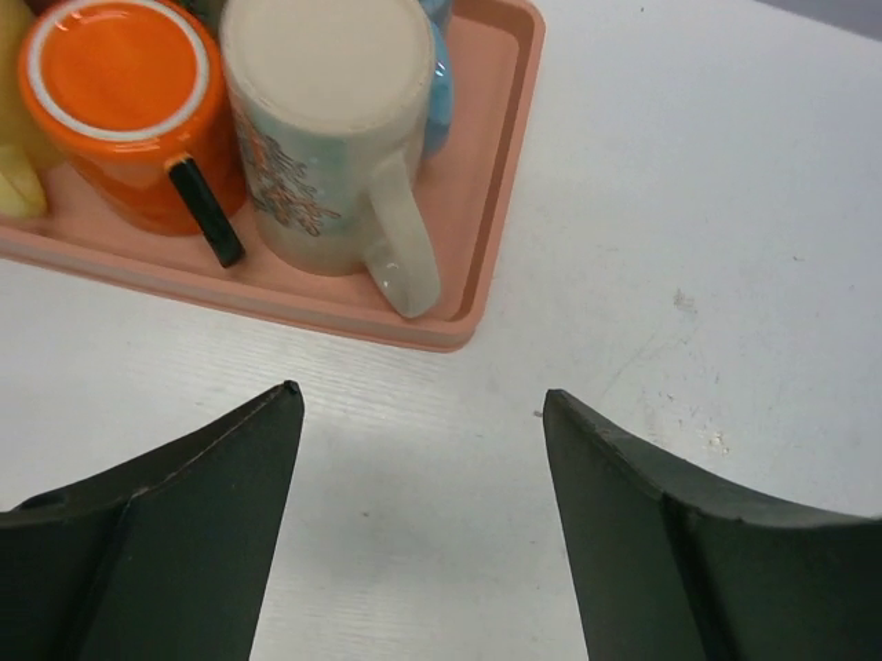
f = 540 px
If the photo were rotated 90 degrees clockwise, would the orange mug at (120,76) appear above or below the cream mug at (328,76)?
above
Sweeping across the image from its right edge, which of the cream mug at (328,76) or the black handle would the gripper draw level with first?
the cream mug
Suppose a check flags an error unless the black handle sits left of the gripper from the camera's view. Would the check pass?
yes
Suppose someone nudged the orange mug at (120,76) farther from the gripper. In the camera's view, would it shift left or right?
left
